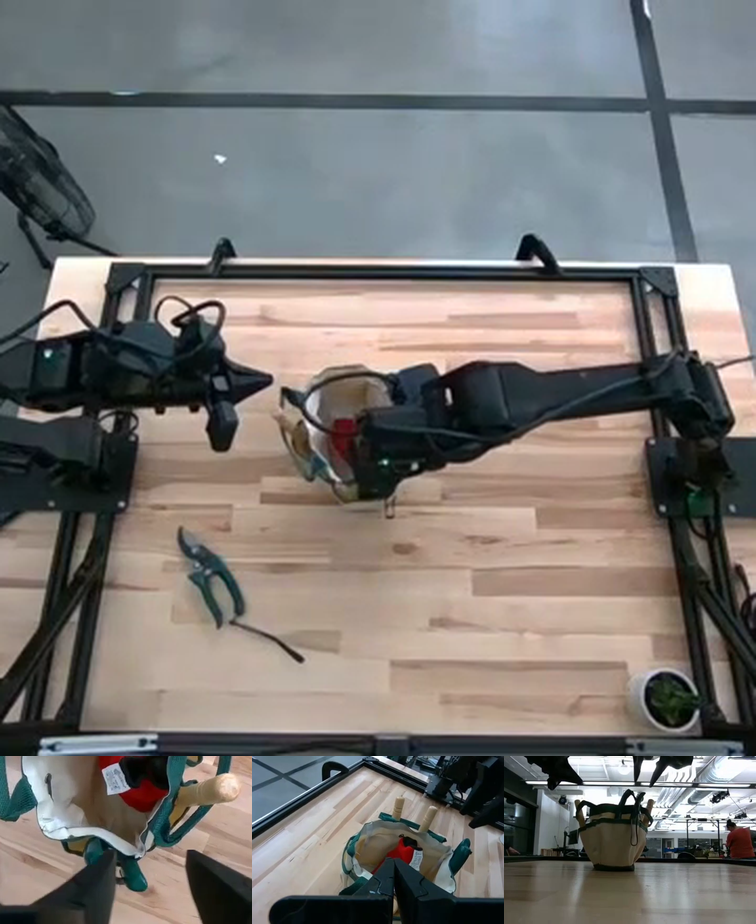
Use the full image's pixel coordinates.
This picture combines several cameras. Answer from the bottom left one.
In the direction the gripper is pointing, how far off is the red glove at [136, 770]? 7.9 centimeters
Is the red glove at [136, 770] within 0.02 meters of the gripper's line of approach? No
